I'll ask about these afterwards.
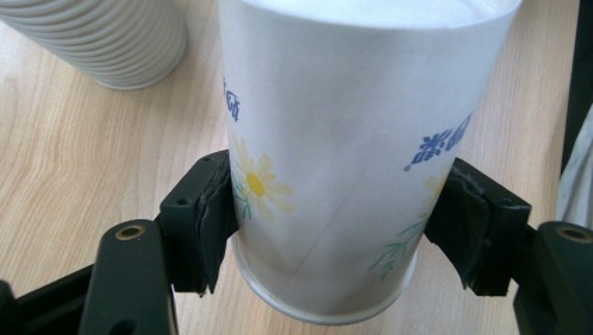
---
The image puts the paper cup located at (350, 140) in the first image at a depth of 55 mm.
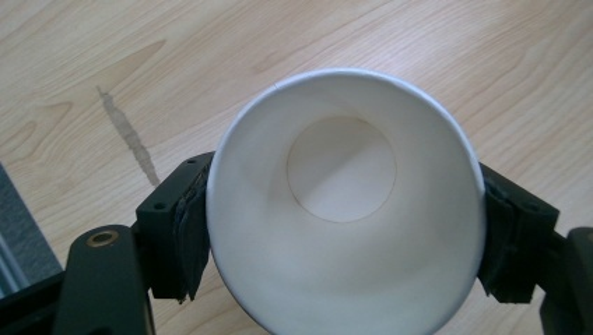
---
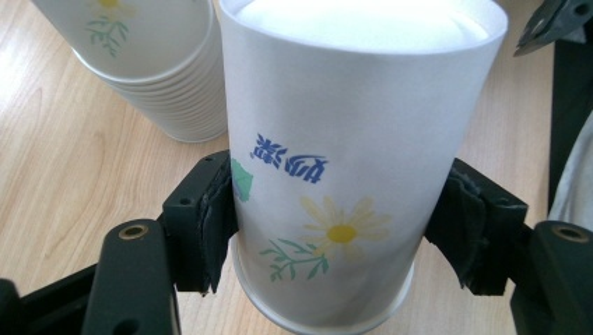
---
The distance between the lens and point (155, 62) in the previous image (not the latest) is 197 mm.
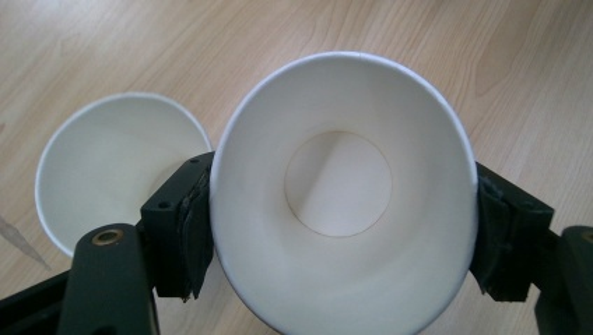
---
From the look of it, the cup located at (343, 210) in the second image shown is 119 mm from the camera.
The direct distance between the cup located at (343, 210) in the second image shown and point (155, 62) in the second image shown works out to 160 mm.
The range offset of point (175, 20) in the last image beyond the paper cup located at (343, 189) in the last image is 97 mm.
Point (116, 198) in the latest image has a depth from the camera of 167 mm.
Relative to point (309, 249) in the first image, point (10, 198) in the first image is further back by 107 mm.
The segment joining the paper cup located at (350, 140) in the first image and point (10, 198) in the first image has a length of 223 mm.
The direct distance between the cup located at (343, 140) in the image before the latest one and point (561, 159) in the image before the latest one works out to 270 mm.
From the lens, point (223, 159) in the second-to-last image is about 93 mm away.
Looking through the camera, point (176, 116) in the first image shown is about 190 mm away.
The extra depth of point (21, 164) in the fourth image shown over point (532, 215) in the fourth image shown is 139 mm.
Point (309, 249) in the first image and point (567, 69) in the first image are 228 mm apart.
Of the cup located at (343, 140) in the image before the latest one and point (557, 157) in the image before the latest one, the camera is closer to the cup located at (343, 140) in the image before the latest one.
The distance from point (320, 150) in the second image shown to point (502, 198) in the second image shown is 58 mm.
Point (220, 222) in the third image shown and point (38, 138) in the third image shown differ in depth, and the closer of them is point (220, 222) in the third image shown.
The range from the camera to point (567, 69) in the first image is 196 mm.
